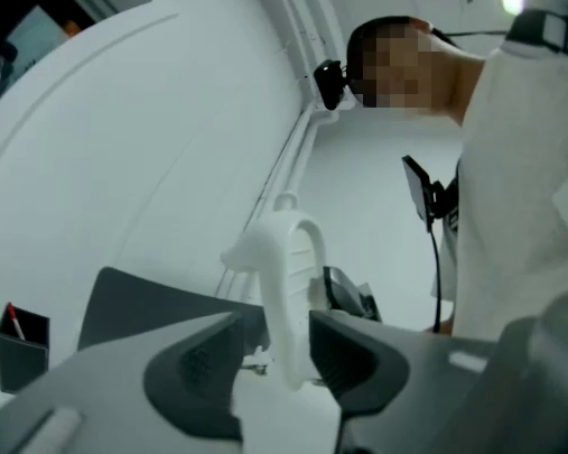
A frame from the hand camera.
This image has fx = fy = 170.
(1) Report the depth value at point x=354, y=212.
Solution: I'd say 1127mm.
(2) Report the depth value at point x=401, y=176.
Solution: I'd say 1180mm.
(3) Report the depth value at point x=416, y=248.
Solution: I'd say 915mm.
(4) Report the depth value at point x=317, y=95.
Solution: I'd say 1324mm.
